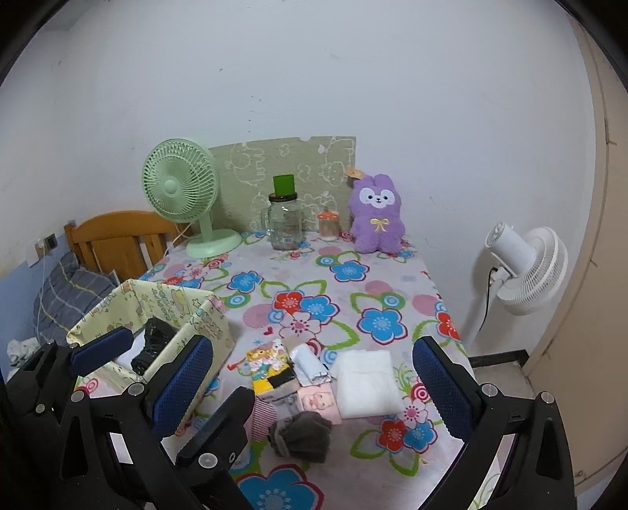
From the purple plush rabbit at <377, 216> to the wooden bed headboard at <118, 235> it is one thousand nineteen millimetres.
Of the floral tablecloth at <334, 290> and the wooden bed headboard at <118, 235>, the one in front from the camera's view is the floral tablecloth.
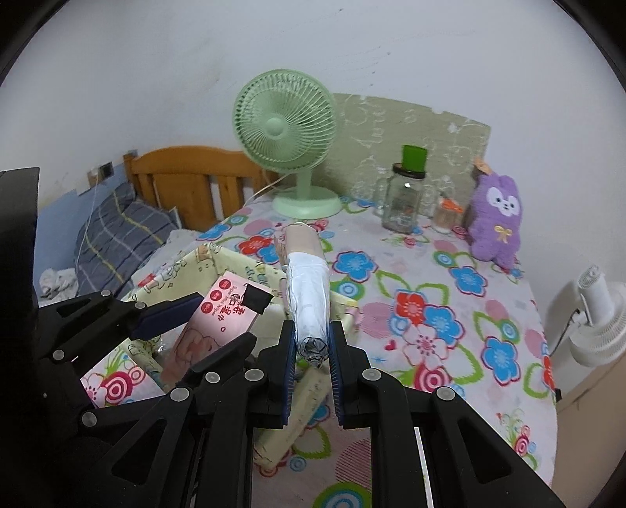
From the fuzzy purple plush rabbit at <497, 219> to pixel <185, 195> it is one thousand fifty-nine millimetres.
Of the flower-printed cloth at <450, 297> and the green cap at <414, 158>, the one in front from the camera's view is the flower-printed cloth.
